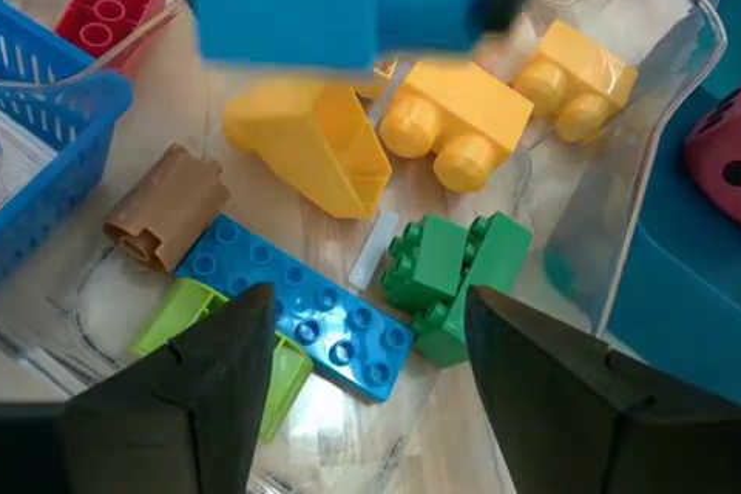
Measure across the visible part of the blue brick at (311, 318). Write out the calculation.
Actual span ≈ 9.6 cm
Endpoints: (194, 247), (398, 372)
Span in pixels = √((398 - 194)² + (372 - 247)²) = 239 px
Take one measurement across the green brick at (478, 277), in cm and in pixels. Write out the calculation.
Actual span ≈ 7.1 cm
Endpoints: (428, 358), (514, 220)
Span in pixels = √((514 - 428)² + (358 - 220)²) = 163 px
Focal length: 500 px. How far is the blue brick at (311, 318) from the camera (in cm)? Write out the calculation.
Depth = focal length × actual span / span in pixels = 500 × 9.6 / 239 = 20.1 cm
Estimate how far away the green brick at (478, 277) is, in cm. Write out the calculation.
Depth = focal length × actual span / span in pixels = 500 × 7.1 / 163 = 21.8 cm
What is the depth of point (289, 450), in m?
0.190
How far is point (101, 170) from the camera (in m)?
0.199
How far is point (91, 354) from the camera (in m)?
0.186
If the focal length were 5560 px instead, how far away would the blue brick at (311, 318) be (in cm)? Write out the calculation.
Depth = focal length × actual span / span in pixels = 5560 × 9.6 / 239 = 223.3 cm
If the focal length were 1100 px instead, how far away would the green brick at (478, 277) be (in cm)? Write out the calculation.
Depth = focal length × actual span / span in pixels = 1100 × 7.1 / 163 = 47.9 cm
